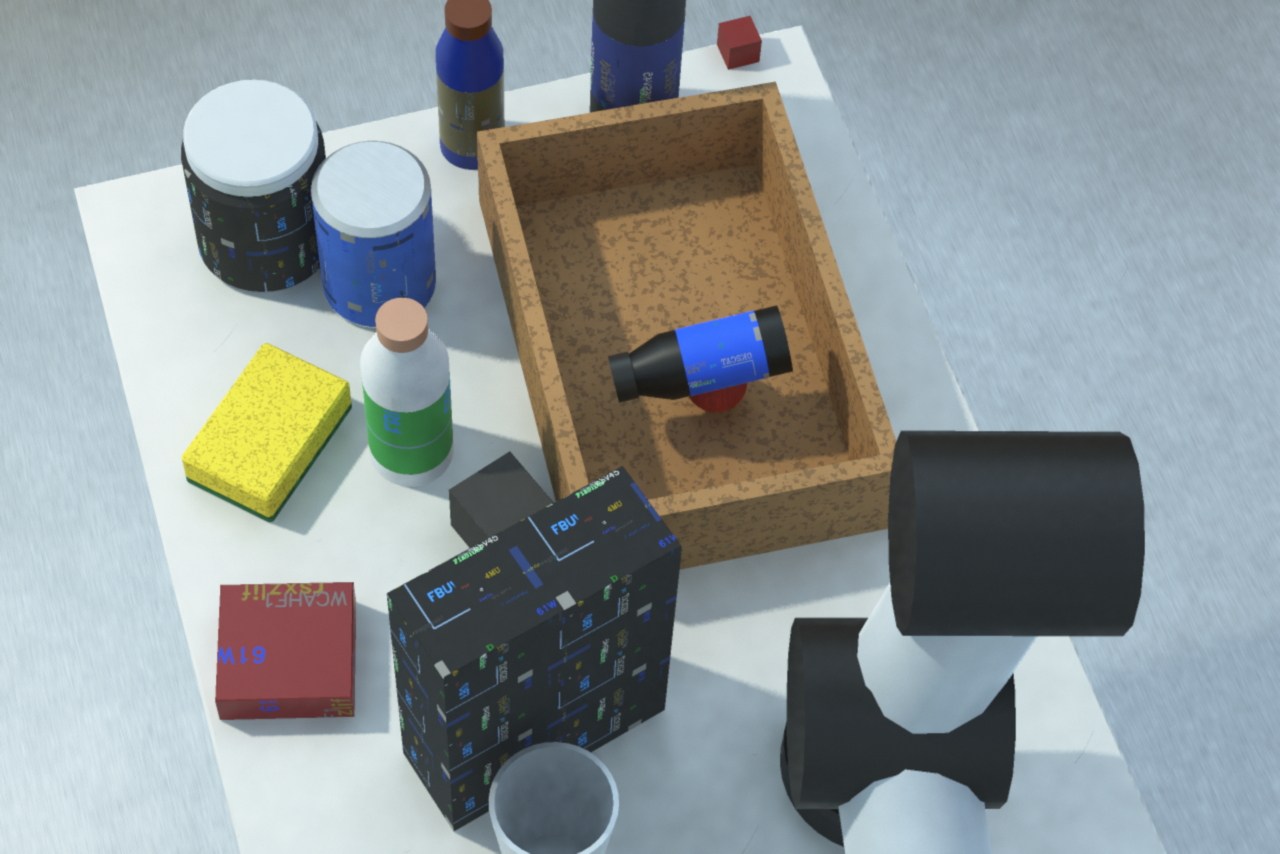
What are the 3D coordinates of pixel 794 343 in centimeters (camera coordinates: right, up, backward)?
(10.0, 5.4, -168.8)

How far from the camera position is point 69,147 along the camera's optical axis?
107.01 inches

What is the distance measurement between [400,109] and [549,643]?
1.471 metres

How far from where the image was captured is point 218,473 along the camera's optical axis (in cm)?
159.2

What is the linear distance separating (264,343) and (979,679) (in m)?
0.669

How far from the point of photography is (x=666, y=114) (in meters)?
1.689

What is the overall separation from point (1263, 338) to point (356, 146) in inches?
51.61

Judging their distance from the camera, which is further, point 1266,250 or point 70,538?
point 1266,250

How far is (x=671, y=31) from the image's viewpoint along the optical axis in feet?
5.467

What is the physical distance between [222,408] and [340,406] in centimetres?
7.3

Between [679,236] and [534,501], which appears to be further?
[679,236]

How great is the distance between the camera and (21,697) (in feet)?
7.858

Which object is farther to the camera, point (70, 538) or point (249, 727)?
point (70, 538)

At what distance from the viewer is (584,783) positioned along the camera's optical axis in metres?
1.447

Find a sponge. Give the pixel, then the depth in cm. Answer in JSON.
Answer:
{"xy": [267, 432], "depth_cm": 160.8}

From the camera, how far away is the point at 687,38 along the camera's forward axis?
282.3 cm

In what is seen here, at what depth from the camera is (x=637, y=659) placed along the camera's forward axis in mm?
1465

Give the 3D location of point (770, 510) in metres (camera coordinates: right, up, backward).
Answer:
(0.079, -0.050, -1.564)
